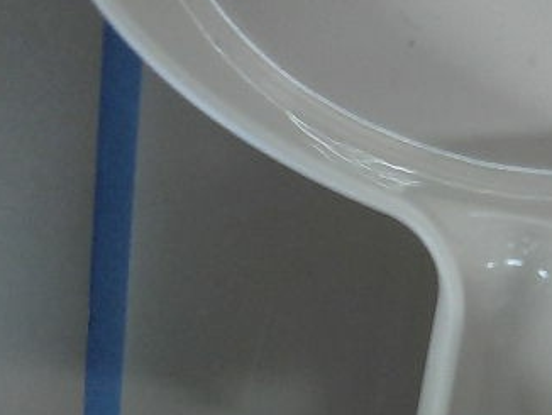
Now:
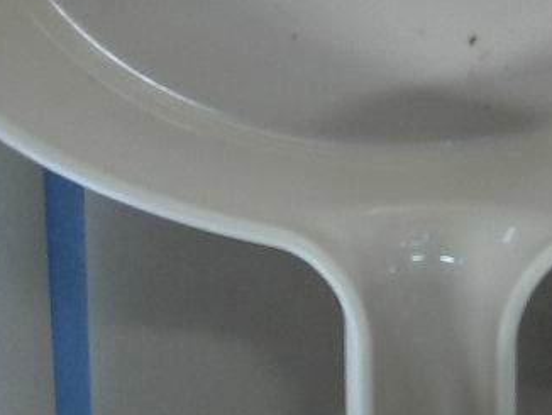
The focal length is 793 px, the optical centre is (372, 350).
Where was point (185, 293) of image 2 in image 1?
[247, 179]
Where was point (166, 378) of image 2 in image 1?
[221, 271]
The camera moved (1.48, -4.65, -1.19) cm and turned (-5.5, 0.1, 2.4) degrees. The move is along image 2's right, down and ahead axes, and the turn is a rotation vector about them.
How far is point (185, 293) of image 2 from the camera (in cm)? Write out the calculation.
In image 1: (247, 179)
Lens distortion: small
Corrected for the turn = (247, 179) rotated by (5.5, -0.1, -2.4) degrees = (234, 103)
Shift in y = 103 - 293 = -190 px
Pixels from centre = 103 - 350 = -247 px
Depth = (focal length * move down - pixels from centre * move ahead) / shift = (793 * (-4.65) - (-247) * (-1.19)) / (-190) = (-3687.45 - 293.93) / (-190) = -3981.38 / (-190) = 21.0 cm
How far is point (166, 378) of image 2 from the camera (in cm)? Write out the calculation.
In image 1: (221, 271)
Lens distortion: small
Corrected for the turn = (221, 271) rotated by (5.5, -0.1, -2.4) degrees = (213, 200)
Shift in y = 200 - 378 = -178 px
Pixels from centre = 200 - 350 = -150 px
Depth = (focal length * move down - pixels from centre * move ahead) / shift = (793 * (-4.65) - (-150) * (-1.19)) / (-178) = (-3687.45 - 178.5) / (-178) = -3865.95 / (-178) = 21.7 cm
